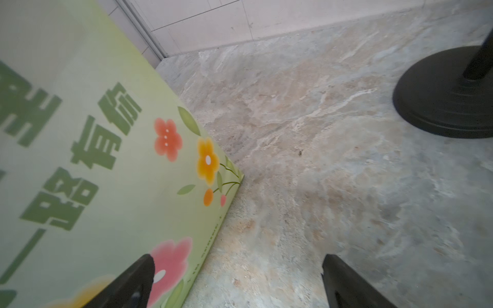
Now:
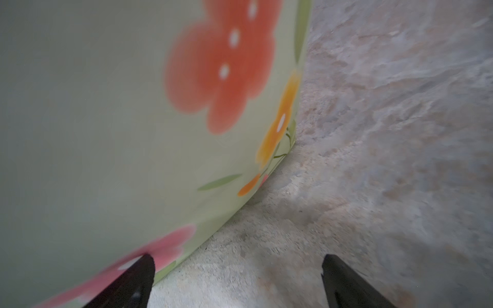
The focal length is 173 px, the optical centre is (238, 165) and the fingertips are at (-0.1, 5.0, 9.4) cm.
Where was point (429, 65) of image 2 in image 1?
[281, 117]
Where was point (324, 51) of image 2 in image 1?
[242, 100]
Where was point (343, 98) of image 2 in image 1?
[246, 131]
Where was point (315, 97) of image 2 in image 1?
[234, 129]
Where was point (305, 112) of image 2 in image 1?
[228, 137]
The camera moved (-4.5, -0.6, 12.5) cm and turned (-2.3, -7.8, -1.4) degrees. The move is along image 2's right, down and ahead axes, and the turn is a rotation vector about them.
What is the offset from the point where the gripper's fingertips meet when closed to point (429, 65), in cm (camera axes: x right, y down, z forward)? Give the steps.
Match in image 1: (281, 117)
Lens distortion: small
Without the rotation = (281, 117) rotated by (2.3, 7.8, 1.4) degrees = (309, 108)
Disparity in x = 309 - 429 = -120 px
Pixels from centre = 309 - 238 = 71 px
Depth = (focal length * move right - pixels from centre * move ahead) / disparity = (173 * (-4.5) - 71 * 12.5) / (-120) = (-778.5 - 887.5) / (-120) = -1666 / (-120) = 13.9 cm
Right of the camera ≈ 15.4 cm
Down from the camera ≈ -7.6 cm
Offset = (right, down, depth) - fingertips = (15.4, -7.6, 13.9) - (-0.1, 5.0, 9.4) = (15.5, -12.6, 4.5) cm
Would closing now pinch that exact spot? no
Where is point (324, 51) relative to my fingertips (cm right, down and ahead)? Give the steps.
Match in image 1: (242, 100)
Lens distortion: small
Without the rotation = (242, 100) rotated by (2.3, 7.8, 1.4) degrees = (268, 91)
Disparity in x = 268 - 324 = -56 px
Pixels from centre = 268 - 238 = 30 px
Depth = (focal length * move right - pixels from centre * move ahead) / disparity = (173 * (-4.5) - 30 * 12.5) / (-56) = (-778.5 - 375) / (-56) = -1153.5 / (-56) = 20.6 cm
Right of the camera ≈ 10.4 cm
Down from the camera ≈ -12.8 cm
Offset = (right, down, depth) - fingertips = (10.4, -12.8, 20.6) - (-0.1, 5.0, 9.4) = (10.5, -17.8, 11.2) cm
Would closing now pinch that exact spot? no
